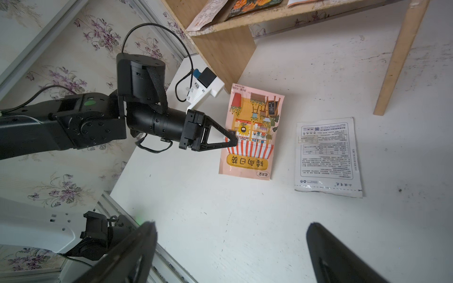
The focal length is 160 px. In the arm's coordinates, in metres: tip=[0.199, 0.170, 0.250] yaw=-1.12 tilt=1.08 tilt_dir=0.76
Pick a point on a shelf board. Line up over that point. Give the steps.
Shelf board: at (280, 11)
Going straight down, the gripper lands at: (297, 239)
Error right in the picture ~ 0.064 m, after correcting for the viewing angle (in raw pixels, the point is left of the landing spot)
Error up in the picture ~ 0.263 m
Picture right, in the arm's axes = (cos(yaw), sin(yaw)) = (cos(-1.12), sin(-1.12)) = (0.436, -0.900)
Picture up, in the arm's axes = (-sin(yaw), cos(yaw)) = (0.900, 0.436)
Move = error right * picture right + error up * picture up = 0.064 * (0.436, -0.900) + 0.263 * (0.900, 0.436) = (0.265, 0.057) m
Goal = tip + move = (0.199, 0.170) + (0.265, 0.057) = (0.464, 0.227) m
Length of the move = sqrt(0.265**2 + 0.057**2) = 0.271 m
Already lined up (within 0.02 m)? 0.271 >= 0.02, so no
